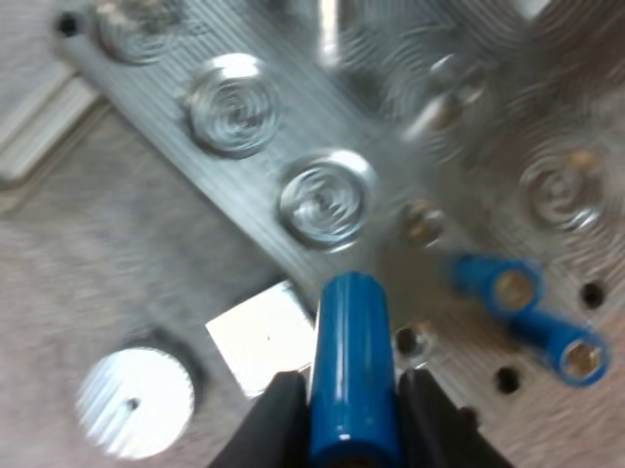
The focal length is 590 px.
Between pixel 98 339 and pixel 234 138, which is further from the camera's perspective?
pixel 98 339

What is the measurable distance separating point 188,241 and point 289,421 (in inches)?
8.43

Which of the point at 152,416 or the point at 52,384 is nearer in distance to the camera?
the point at 152,416

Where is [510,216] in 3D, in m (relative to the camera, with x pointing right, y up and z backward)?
(0.074, 0.011, -0.234)

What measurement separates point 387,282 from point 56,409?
0.597 ft

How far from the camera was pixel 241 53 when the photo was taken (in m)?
0.235

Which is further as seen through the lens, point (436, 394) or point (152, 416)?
point (152, 416)

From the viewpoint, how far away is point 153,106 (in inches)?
9.34

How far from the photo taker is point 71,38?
237 mm

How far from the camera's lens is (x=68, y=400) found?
11.71 inches

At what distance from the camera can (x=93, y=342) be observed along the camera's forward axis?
29.7 centimetres

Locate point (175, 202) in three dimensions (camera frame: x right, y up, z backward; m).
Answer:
(-0.071, 0.021, -0.294)

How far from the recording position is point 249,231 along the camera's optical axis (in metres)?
0.237

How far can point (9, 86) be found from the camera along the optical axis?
0.295 meters

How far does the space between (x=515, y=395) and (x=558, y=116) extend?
11.0 cm

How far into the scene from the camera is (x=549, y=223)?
233mm

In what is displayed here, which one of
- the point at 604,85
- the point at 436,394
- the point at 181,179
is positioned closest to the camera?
the point at 436,394

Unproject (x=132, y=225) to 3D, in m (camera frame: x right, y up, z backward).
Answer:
(-0.093, 0.009, -0.295)

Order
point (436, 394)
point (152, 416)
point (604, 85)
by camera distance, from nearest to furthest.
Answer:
point (436, 394), point (604, 85), point (152, 416)

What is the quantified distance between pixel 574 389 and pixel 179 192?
21.7 cm

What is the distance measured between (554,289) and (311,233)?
0.098 metres

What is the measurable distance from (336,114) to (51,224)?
15.7 centimetres

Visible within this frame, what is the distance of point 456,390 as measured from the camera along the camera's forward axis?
0.236m
